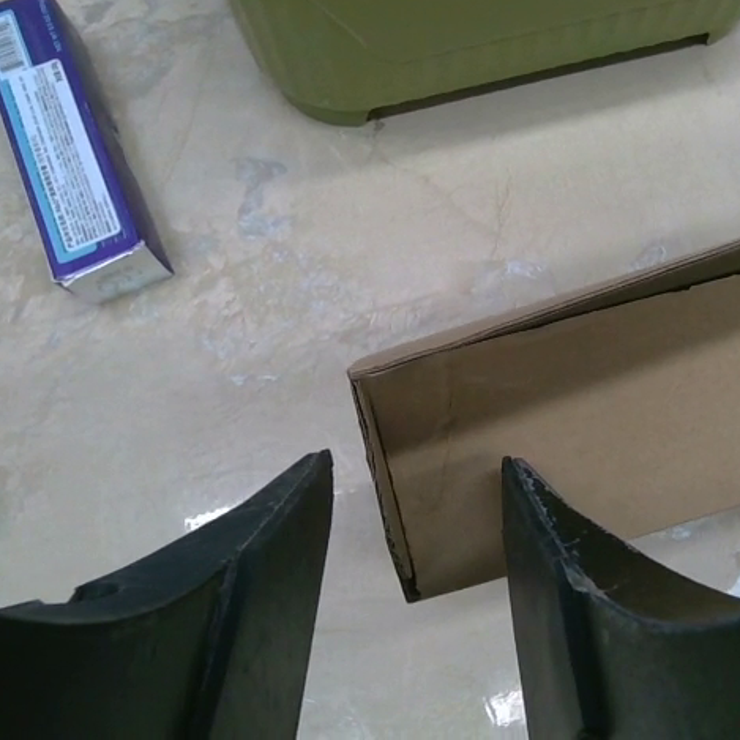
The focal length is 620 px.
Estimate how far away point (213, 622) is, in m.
0.072
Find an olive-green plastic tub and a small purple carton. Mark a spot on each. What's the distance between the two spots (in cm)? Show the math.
Olive-green plastic tub: pixel (349, 49), depth ≈ 31.3 cm
Small purple carton: pixel (97, 227), depth ≈ 32.2 cm
Gap in the image plane ≈ 16.2 cm
Depth gap = 32.2 - 31.3 = 0.9 cm
Distance = √(gap in the image plane² + depth gap²) = √(16.2² + 0.9²) = 16.2 cm
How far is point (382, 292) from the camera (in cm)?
35.8
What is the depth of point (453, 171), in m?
0.381
